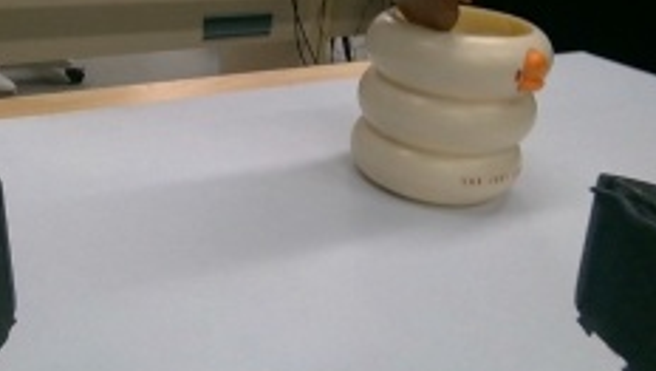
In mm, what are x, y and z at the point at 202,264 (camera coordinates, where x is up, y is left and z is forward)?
(-38, 60, 288)

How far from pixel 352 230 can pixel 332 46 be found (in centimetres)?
160.4

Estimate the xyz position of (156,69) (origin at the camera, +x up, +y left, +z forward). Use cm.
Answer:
(42.2, 62.4, 215.9)

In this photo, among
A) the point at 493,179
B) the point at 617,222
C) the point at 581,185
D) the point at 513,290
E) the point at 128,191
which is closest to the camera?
the point at 617,222

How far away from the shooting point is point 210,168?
0.377 m

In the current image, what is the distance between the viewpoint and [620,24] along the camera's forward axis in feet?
4.980

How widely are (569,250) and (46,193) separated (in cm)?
28.4

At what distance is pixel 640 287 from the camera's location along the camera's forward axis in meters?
0.088

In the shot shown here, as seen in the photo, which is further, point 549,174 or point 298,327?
point 549,174

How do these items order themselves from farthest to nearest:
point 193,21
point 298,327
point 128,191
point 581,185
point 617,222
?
point 193,21, point 581,185, point 128,191, point 298,327, point 617,222

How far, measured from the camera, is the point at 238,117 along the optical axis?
0.455 m

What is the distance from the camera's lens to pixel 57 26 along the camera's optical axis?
1.381 meters

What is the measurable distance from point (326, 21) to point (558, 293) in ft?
5.254

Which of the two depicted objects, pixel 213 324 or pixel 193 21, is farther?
pixel 193 21

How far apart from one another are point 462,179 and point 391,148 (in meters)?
0.042

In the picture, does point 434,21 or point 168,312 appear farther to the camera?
point 434,21

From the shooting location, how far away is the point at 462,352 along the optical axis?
0.868ft

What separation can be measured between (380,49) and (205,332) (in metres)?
0.189

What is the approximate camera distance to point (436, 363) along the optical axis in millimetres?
256

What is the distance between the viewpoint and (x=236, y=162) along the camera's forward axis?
0.388m

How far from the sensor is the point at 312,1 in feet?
5.767

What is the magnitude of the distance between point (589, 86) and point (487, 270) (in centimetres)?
38.3

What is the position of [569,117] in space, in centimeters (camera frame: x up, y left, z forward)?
(5.7, -19.7, 54.5)
